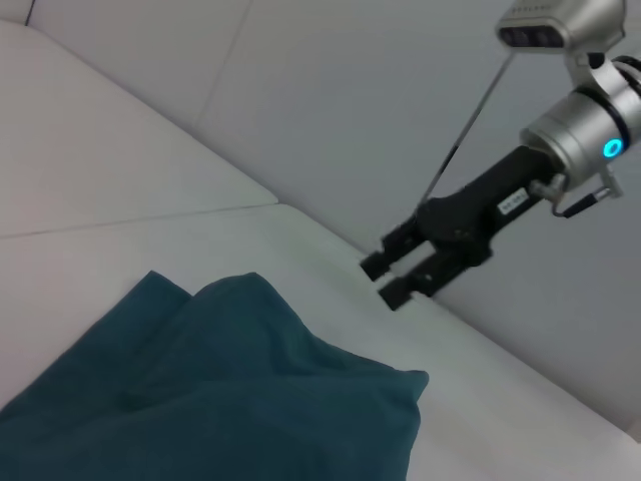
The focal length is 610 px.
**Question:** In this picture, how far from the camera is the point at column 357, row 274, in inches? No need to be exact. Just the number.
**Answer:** 31

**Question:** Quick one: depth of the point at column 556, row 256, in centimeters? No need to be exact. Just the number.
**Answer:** 78

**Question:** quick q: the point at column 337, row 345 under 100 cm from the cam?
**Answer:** Yes.

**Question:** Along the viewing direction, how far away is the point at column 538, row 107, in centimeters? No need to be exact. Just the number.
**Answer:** 77

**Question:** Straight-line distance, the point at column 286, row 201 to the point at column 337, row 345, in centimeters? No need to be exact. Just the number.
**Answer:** 38

